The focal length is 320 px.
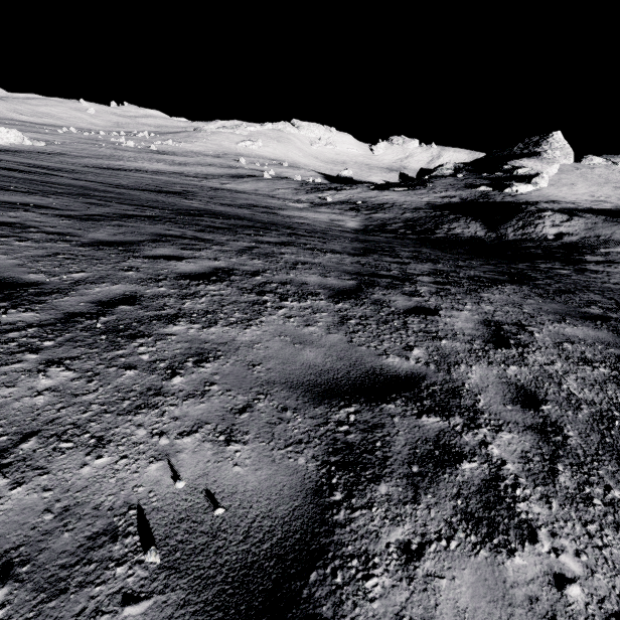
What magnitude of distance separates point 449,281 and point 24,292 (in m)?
7.22

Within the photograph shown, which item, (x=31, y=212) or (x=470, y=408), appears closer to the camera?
(x=470, y=408)

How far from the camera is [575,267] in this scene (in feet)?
44.8

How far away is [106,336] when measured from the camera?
8.90 ft

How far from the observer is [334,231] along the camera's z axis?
615 inches

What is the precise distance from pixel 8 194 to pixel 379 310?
10.3 m

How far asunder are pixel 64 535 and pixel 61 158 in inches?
2354

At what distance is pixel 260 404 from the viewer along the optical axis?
7.48 feet

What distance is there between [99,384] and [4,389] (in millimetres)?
512

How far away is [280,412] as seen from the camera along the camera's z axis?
224 centimetres

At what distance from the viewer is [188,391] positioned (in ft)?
7.48

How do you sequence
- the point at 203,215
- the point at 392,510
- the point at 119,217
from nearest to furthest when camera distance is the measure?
1. the point at 392,510
2. the point at 119,217
3. the point at 203,215

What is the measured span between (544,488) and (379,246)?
34.2ft

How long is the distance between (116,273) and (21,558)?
3597mm

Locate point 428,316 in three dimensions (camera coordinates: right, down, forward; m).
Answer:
(1.68, 0.09, 4.59)

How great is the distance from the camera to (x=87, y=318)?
2985mm

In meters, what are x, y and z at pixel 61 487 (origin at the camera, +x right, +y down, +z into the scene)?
(-1.16, 0.83, 1.50)

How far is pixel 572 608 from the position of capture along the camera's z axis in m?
1.40

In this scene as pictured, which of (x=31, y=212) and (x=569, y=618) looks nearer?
(x=569, y=618)

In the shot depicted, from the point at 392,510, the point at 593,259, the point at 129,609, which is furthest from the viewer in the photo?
the point at 593,259

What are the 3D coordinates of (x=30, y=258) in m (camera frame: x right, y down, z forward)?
(-3.67, -0.68, 4.19)

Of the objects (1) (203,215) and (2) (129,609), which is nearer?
(2) (129,609)

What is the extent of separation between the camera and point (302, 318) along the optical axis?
3836 millimetres
